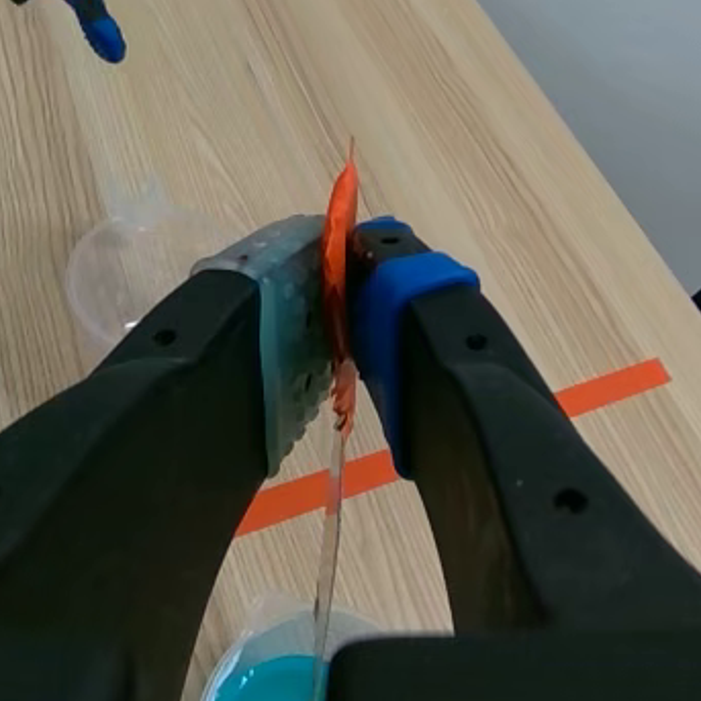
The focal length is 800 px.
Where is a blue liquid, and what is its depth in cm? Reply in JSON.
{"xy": [268, 695], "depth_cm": 37.4}
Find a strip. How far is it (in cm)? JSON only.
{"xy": [295, 497], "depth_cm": 44.8}
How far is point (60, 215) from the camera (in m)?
0.519
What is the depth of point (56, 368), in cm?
45.5
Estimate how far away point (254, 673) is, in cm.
37.7
